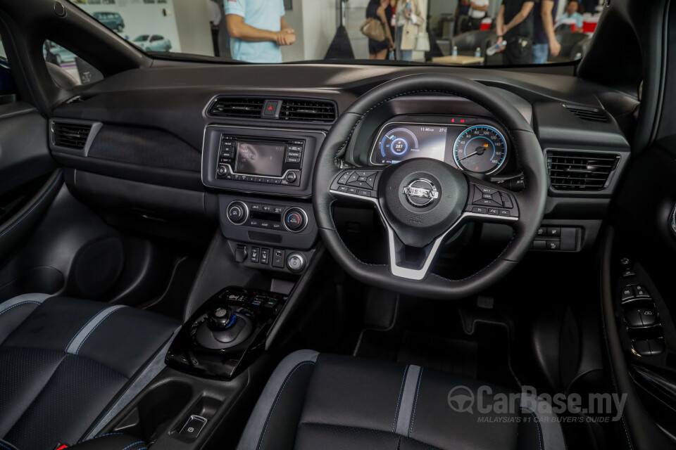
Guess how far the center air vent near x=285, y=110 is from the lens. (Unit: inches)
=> 44.0
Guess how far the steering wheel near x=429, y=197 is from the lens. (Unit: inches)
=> 32.8
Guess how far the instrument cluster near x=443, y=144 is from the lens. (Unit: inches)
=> 39.8
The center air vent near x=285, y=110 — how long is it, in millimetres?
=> 270
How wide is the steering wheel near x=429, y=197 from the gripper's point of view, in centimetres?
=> 37.5
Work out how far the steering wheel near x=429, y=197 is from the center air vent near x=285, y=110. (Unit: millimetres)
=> 433
